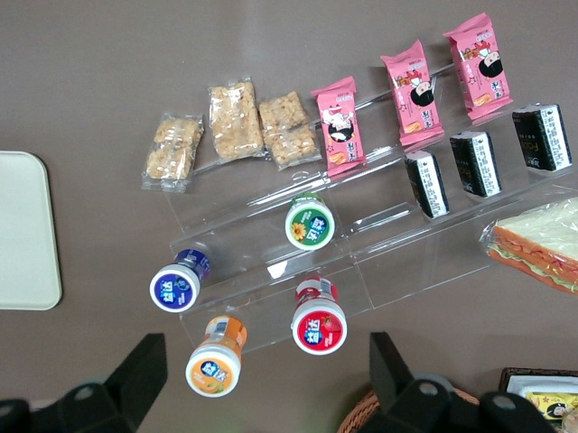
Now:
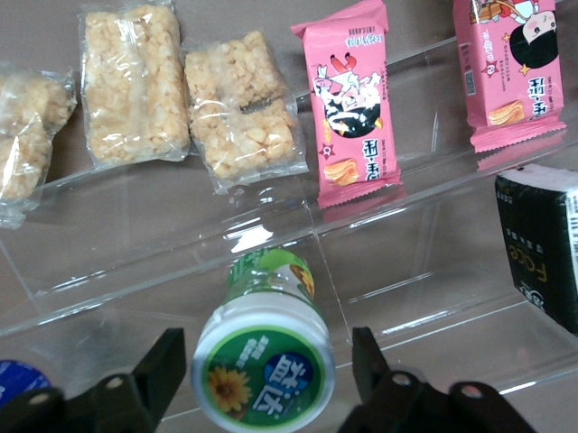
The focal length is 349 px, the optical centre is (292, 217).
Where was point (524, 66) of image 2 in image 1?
[418, 105]
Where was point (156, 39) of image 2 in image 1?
[246, 99]
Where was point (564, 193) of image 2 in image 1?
[417, 160]
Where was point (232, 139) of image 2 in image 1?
[285, 145]
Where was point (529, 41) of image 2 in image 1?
[419, 94]
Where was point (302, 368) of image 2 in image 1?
[323, 222]
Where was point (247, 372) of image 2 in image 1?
[304, 224]
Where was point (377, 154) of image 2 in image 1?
[353, 149]
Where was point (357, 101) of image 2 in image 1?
[342, 125]
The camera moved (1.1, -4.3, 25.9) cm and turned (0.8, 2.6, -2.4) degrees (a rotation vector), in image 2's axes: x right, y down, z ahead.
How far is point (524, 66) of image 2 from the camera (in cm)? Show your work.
In image 1: (418, 105)
Lens distortion: small
Without the rotation = (418, 105) rotated by (-0.8, -2.6, 2.4) degrees = (404, 117)
Shift in x = 404 - 524 = -120 px
Pixels from centre = 404 - 292 = 112 px
Depth = (focal length · move right - pixels from centre · move ahead) / shift = (349 · 1.1 - 112 · 25.9) / (-120) = (383.9 - 2900.8) / (-120) = -2516.9 / (-120) = 21.0 cm
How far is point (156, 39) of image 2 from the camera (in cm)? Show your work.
In image 1: (246, 99)
Lens distortion: small
Without the rotation = (246, 99) rotated by (-0.8, -2.6, 2.4) degrees = (235, 101)
Shift in x = 235 - 156 = 79 px
Pixels from centre = 235 - 292 = -57 px
Depth = (focal length · move right - pixels from centre · move ahead) / shift = (349 · 1.1 - (-57) · 25.9) / 79 = (383.9 - (-1476.3)) / 79 = 1860.2 / 79 = 23.5 cm
